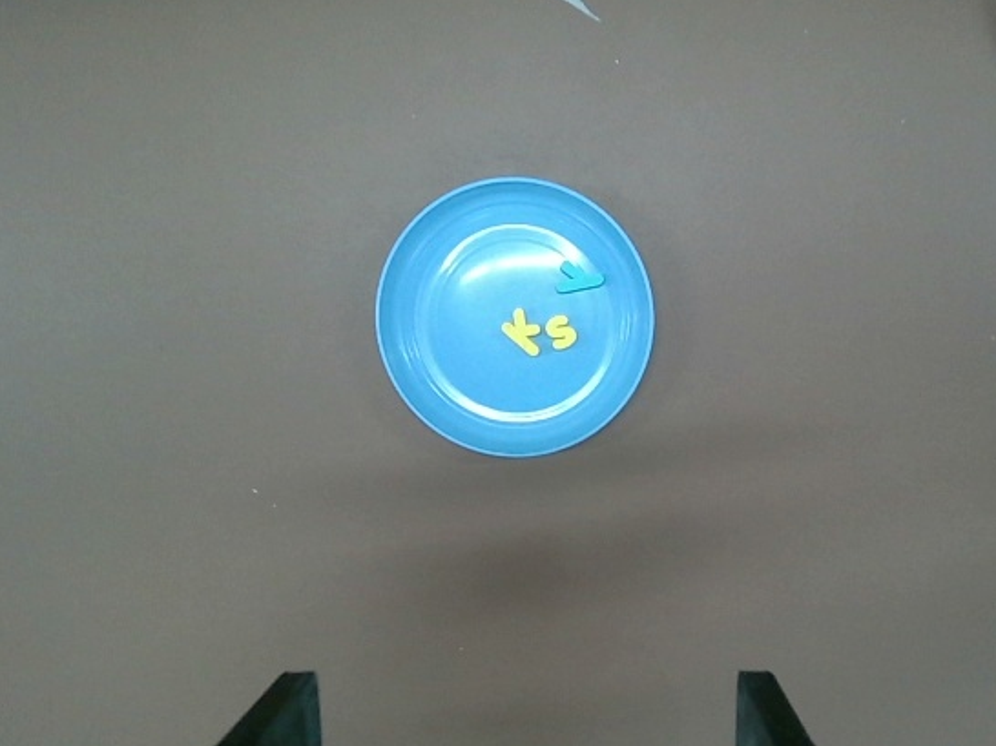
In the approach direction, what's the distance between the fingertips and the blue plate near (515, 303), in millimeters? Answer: 365 mm
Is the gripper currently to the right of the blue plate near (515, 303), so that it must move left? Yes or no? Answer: yes
